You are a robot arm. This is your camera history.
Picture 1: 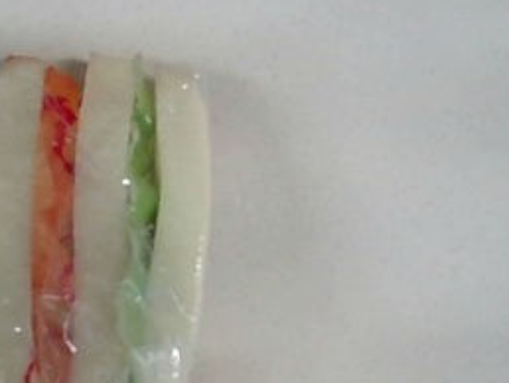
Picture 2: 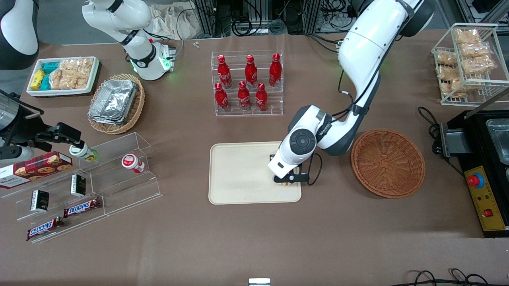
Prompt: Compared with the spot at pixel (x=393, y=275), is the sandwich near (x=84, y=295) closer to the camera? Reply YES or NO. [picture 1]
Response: YES

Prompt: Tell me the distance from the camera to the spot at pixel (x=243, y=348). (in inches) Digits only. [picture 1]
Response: 9

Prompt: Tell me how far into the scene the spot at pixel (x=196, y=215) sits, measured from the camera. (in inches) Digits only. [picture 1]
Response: 6

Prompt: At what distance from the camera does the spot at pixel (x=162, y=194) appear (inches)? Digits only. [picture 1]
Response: 6

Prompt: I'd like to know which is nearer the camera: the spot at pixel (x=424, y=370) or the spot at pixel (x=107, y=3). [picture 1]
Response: spot at pixel (x=107, y=3)

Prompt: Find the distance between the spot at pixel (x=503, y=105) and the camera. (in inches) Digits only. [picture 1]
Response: 9

